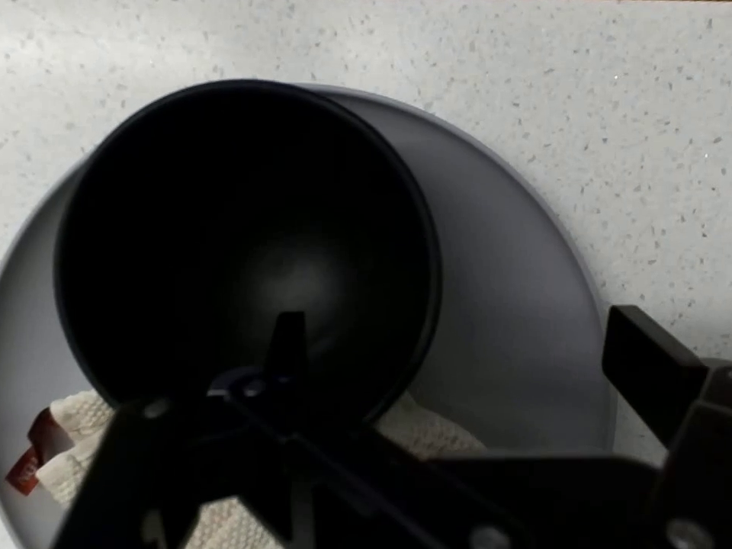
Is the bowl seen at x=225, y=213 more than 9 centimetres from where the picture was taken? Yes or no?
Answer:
Yes.
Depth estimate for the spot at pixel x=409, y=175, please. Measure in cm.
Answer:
17.9
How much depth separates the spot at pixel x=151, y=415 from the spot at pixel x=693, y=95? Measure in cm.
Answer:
13.3
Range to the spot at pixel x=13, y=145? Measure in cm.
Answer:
22.6
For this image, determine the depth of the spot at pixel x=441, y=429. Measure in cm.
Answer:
24.2
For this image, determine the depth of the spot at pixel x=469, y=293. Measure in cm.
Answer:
24.1
